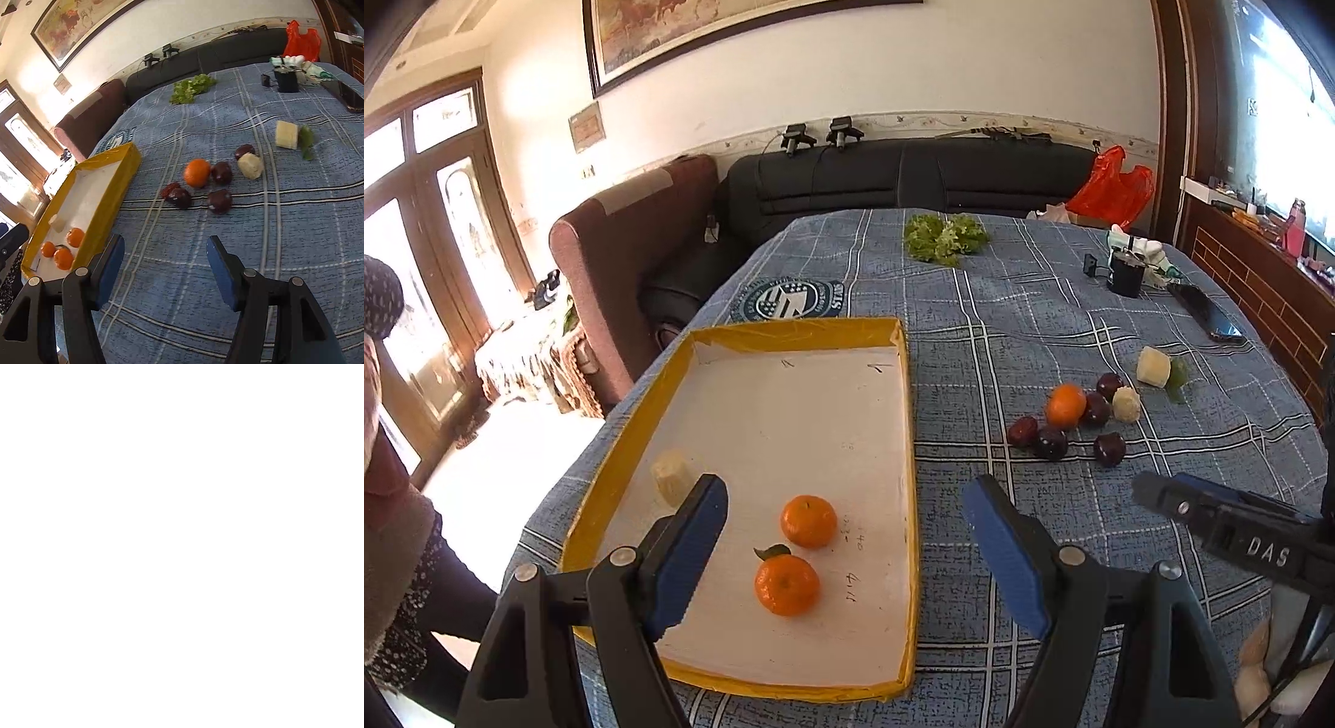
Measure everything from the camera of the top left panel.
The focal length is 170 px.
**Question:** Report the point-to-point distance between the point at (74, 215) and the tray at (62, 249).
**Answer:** about 11.8cm

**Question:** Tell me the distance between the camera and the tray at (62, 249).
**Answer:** about 20.8cm

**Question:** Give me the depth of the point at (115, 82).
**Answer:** about 158.3cm

